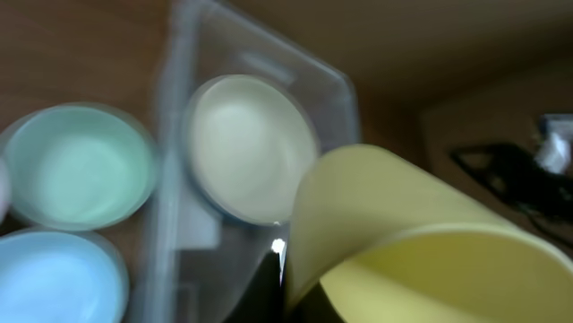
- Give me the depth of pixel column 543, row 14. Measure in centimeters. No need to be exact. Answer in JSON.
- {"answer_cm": 58}
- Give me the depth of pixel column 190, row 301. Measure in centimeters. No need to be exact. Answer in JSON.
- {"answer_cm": 33}
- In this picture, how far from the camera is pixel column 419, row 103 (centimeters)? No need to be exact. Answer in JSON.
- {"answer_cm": 90}
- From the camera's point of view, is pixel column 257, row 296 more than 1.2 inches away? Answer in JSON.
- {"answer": true}
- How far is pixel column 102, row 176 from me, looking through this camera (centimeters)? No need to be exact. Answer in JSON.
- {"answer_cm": 31}
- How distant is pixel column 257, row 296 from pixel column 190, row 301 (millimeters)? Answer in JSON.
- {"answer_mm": 318}
